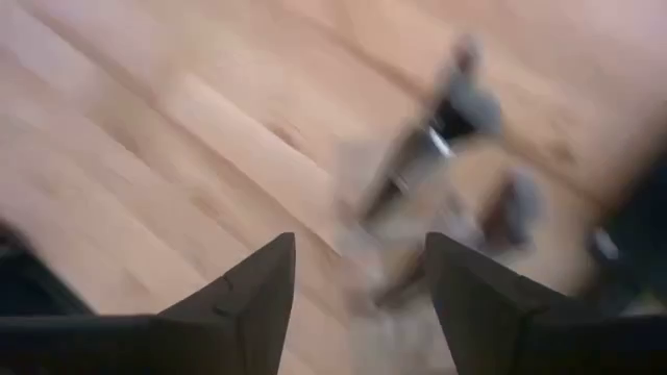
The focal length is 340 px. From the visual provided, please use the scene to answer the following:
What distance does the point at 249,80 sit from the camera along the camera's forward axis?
0.939ft

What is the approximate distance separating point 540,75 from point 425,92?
0.254ft

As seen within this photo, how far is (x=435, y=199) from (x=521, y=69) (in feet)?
0.358

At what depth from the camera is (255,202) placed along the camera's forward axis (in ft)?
0.939

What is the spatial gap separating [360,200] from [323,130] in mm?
63

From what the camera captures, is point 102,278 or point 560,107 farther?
point 102,278

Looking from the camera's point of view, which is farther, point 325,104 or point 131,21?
point 131,21

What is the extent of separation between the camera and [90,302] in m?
0.332

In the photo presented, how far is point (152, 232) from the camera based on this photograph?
31.2 cm

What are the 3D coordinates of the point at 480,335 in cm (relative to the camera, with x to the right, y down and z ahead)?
(3.3, 3.3, 7.5)

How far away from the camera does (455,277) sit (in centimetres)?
8.5

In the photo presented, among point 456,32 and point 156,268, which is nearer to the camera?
point 456,32

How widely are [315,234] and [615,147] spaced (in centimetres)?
21.8

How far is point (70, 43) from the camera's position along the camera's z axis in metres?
0.333

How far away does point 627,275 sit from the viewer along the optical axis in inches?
7.94

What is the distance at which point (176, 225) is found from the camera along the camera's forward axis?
306 millimetres

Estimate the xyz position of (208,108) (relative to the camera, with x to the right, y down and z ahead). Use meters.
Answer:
(-0.107, -0.070, 0.296)

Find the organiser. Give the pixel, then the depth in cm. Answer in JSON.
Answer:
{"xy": [427, 198], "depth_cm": 25.2}
